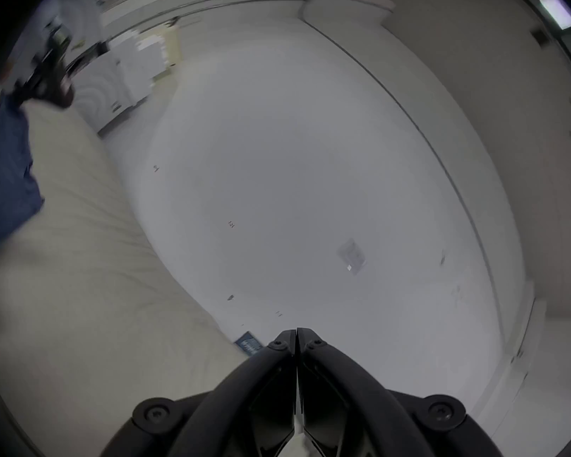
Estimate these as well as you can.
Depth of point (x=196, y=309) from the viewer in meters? 0.96 m
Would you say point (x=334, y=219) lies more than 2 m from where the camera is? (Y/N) N
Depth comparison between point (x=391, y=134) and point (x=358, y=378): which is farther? point (x=391, y=134)
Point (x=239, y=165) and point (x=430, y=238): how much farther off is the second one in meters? 0.27 m
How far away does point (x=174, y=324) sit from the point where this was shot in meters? 0.63 m
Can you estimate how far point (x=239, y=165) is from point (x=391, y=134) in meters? 1.47 m
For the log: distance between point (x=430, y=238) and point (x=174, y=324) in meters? 2.02 m
